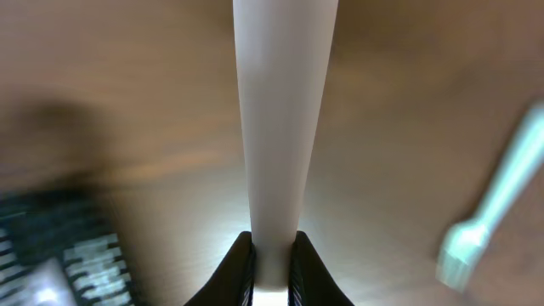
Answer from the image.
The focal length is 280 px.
- Of the spot at pixel (512, 99) and the spot at pixel (63, 207), which sits deeper in the scene?
= spot at pixel (63, 207)
- Need depth of the spot at pixel (491, 251) from the camera. Report lengths in cm. No need to be exact.
= 24
- how far away is the spot at pixel (90, 98) from the camera in this shot
Report lengths in cm. No need to be exact.
= 26
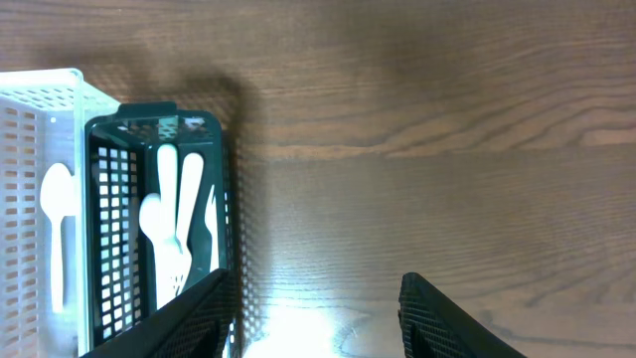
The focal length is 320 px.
- Of the spot at pixel (303, 272) and the spot at pixel (105, 121), which sits deeper in the scene?
= spot at pixel (303, 272)
- Need depth of the spot at pixel (387, 254) from the camera. Report lengths in cm. No need to be exact.
= 37
- how far away is the spot at pixel (321, 72) from the camera in this shot
Report lengths in cm. No need to be exact.
= 38
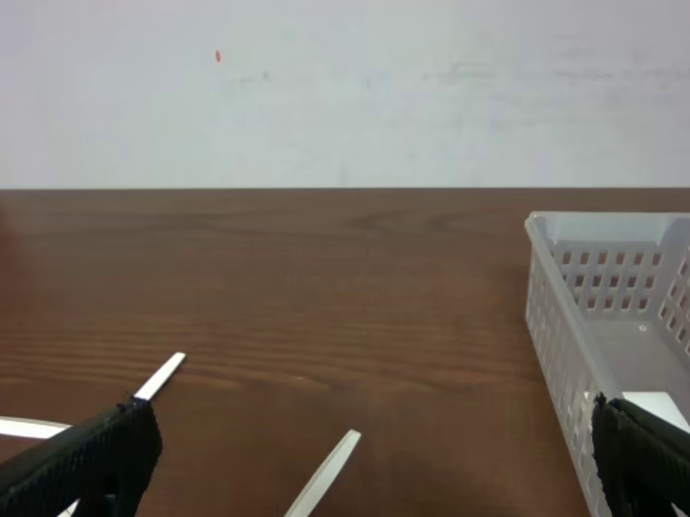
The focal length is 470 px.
- Need depth of the spot at pixel (555, 23) from the camera. Report lengths in cm. No need to be exact.
= 50
- how far away is the spot at pixel (306, 207) from the camera in this shot
Report lengths in cm. No need to be exact.
= 58
